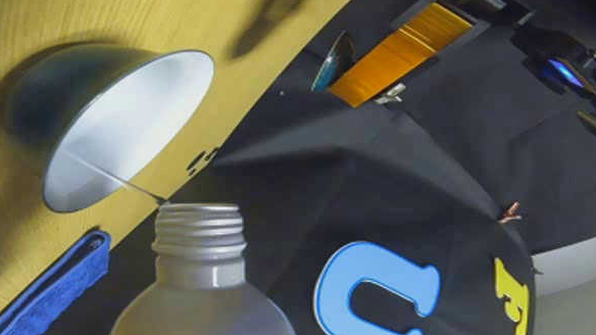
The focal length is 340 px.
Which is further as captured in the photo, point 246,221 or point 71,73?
point 246,221

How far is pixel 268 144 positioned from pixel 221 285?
57.9 cm

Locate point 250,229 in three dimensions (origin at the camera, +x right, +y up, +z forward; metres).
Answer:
(-0.089, -0.133, 0.603)

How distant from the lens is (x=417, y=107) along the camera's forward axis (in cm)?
71.1

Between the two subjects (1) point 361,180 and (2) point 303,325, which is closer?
(2) point 303,325

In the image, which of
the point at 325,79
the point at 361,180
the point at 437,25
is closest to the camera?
the point at 437,25

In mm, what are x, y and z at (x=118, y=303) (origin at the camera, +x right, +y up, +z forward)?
(-275, -241, 409)

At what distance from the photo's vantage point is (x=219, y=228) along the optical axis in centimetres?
8.5

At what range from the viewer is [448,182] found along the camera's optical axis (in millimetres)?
680

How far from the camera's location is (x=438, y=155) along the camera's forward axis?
2.261 ft

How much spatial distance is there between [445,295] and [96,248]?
0.667 meters

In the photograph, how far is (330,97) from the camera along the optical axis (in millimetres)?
704

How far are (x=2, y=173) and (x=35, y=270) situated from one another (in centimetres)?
18.6

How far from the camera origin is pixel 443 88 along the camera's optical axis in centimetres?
72.3

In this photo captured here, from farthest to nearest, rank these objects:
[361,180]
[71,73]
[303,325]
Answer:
[361,180] > [303,325] > [71,73]

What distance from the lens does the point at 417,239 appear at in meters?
0.652

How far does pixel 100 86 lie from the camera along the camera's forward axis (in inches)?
2.40

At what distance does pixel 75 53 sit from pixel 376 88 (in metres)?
0.163

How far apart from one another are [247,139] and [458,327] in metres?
0.652

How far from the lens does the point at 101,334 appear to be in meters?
0.365

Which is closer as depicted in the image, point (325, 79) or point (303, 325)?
point (325, 79)

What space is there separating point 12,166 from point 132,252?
43.0 cm

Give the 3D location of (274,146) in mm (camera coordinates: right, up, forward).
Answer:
(-47, 48, 655)
